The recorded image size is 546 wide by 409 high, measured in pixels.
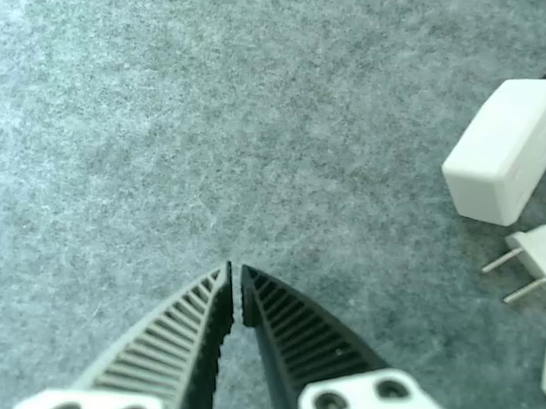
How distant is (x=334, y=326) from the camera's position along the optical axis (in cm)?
9.7

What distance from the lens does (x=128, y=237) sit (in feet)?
0.534

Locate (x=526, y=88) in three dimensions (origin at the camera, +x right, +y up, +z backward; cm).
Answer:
(9.3, 4.3, -14.7)

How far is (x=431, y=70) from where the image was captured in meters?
0.180

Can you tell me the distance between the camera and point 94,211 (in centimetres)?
16.6

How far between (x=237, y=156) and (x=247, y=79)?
3.8 cm

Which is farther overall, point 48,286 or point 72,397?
point 48,286

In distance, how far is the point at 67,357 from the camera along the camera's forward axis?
0.492 feet

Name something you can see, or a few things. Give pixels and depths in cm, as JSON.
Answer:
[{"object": "socket", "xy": [505, 151], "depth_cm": 13.4}, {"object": "plug", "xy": [532, 260], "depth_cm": 14.3}]

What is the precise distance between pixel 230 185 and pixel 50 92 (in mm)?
95

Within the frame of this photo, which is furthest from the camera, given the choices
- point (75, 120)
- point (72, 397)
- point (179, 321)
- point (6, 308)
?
point (75, 120)

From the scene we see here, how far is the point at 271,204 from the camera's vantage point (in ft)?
0.541

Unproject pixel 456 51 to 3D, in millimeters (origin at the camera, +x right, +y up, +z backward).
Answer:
(84, 69, -182)

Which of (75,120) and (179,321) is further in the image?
(75,120)

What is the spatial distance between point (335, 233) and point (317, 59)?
81 mm

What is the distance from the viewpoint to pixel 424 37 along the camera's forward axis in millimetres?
185

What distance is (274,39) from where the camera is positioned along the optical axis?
187mm

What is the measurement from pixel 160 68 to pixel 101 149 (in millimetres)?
46
